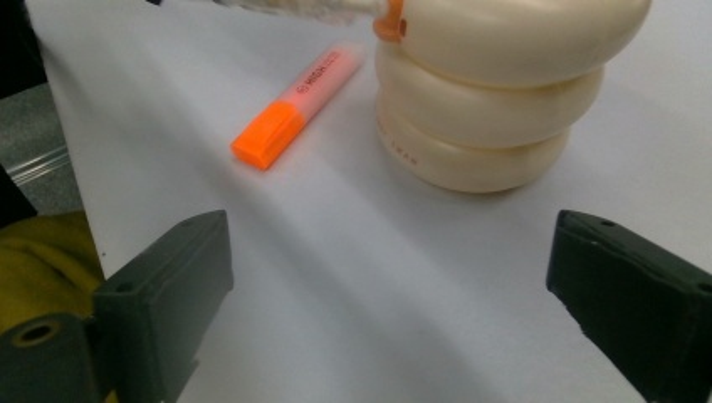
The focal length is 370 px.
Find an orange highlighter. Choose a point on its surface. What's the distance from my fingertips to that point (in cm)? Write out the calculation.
Where the fingertips would meet: at (384, 222), depth ≈ 11.2 cm
Orange highlighter: at (271, 131), depth ≈ 20.2 cm
Forward = object depth - fingertip depth = 20.2 - 11.2 = 9.0 cm
Right of the fingertips ≈ -5.5 cm
Down from the fingertips ≈ -4.5 cm
Total distance = √(forward² + right² + down²) = √(9.0² + (-5.5)² + (-4.5)²) = 11.5 cm
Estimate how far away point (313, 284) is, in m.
0.162
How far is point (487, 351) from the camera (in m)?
0.144
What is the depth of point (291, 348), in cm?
14.6
